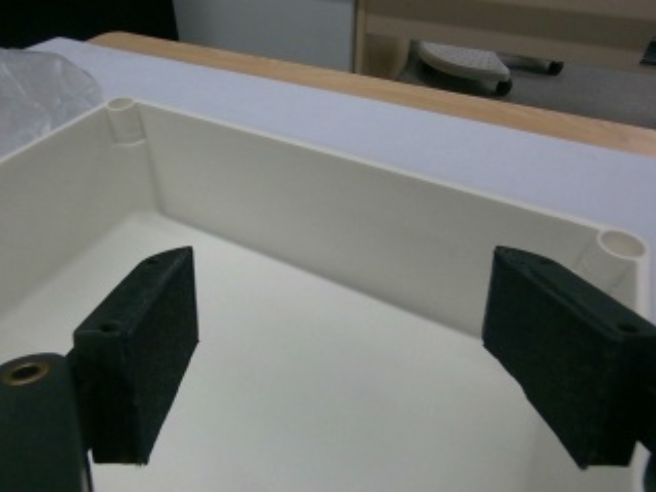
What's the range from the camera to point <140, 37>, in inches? 25.1 in
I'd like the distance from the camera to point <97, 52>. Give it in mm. 550 mm
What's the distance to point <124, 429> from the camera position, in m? 0.069 m
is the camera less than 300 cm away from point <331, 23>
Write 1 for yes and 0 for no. 1
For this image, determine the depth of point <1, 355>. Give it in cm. 22.4 cm
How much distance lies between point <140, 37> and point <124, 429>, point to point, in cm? 70.5 cm
